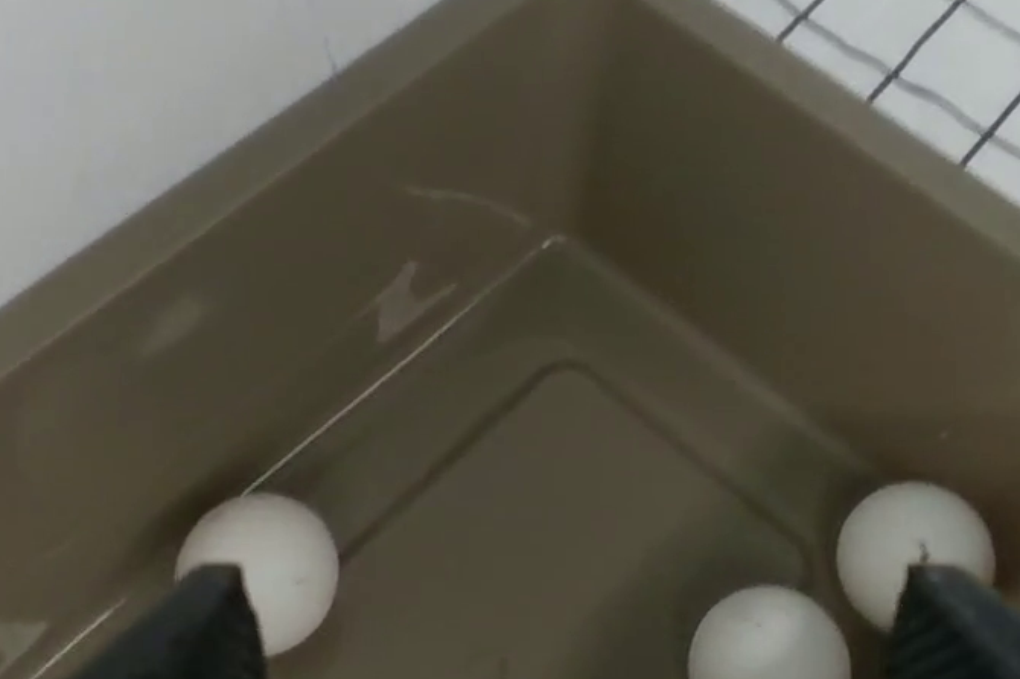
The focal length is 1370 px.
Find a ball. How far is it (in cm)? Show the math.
Location: (768, 663)
Edges: (688, 669), (850, 669)
Apparent size = 850 - 688 = 162 px
Actual size: about 4.0 cm
Depth = focal length * actual size / apparent size = 1370 * 4.0 / 162 = 33.8 cm
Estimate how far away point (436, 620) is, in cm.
36.5
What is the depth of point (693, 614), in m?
0.371
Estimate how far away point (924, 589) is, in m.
0.109
